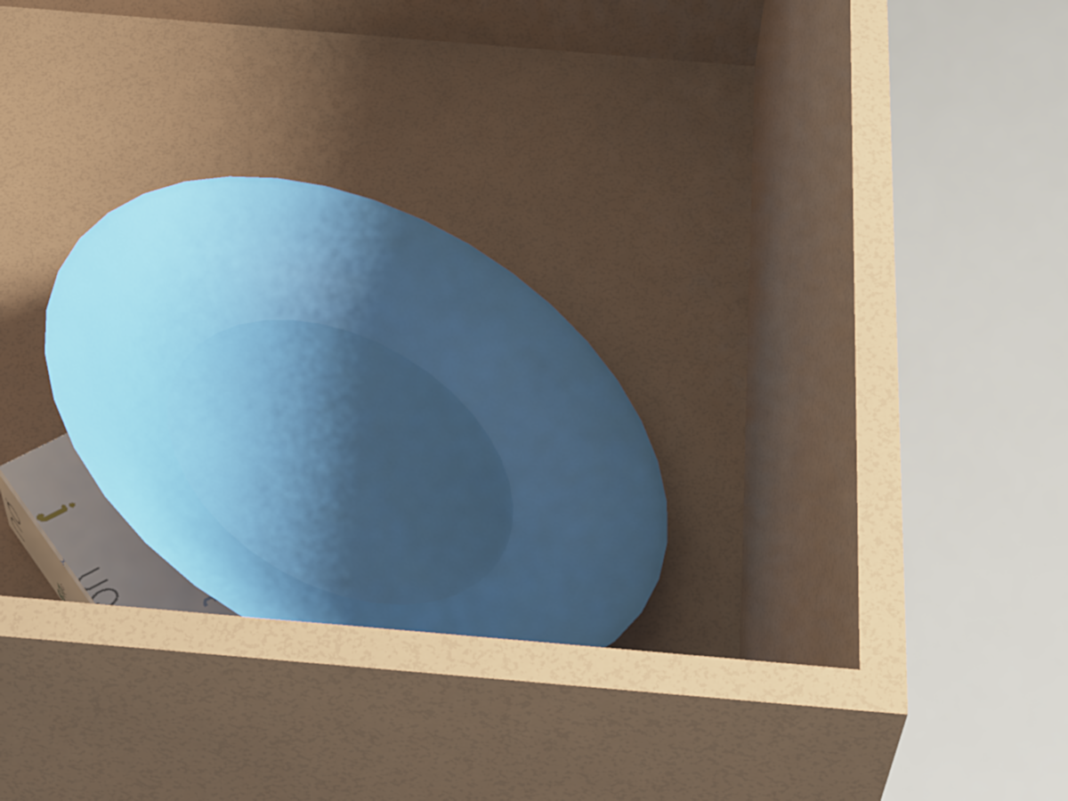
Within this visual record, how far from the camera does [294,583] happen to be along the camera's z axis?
0.58 metres

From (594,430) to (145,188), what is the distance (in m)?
0.18

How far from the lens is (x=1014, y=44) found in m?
1.97

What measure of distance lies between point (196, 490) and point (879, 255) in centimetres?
22.8

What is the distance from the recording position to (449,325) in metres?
0.67

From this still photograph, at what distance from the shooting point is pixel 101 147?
0.75 metres

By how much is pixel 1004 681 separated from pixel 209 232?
103.0cm

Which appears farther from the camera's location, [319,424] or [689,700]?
[319,424]

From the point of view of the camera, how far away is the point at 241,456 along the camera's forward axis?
0.61 m

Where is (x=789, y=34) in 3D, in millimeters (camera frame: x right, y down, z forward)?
(72, -103, 635)

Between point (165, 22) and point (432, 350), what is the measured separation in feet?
0.63

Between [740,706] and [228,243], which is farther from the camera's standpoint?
[228,243]

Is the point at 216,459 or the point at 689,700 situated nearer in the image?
the point at 689,700

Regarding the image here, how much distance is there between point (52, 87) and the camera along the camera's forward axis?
76.3cm

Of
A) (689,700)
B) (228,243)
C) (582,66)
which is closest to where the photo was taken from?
(689,700)

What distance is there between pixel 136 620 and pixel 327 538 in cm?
22.8

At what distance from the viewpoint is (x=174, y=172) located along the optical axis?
740 millimetres

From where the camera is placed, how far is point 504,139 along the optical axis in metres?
0.76

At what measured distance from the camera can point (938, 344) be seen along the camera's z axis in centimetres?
174.6

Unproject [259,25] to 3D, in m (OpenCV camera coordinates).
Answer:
(-0.096, -0.131, 0.785)

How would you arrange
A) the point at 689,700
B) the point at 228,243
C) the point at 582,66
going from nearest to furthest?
1. the point at 689,700
2. the point at 228,243
3. the point at 582,66

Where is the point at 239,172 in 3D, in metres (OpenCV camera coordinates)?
(-0.097, -0.075, 0.741)

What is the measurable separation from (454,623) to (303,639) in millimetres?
223
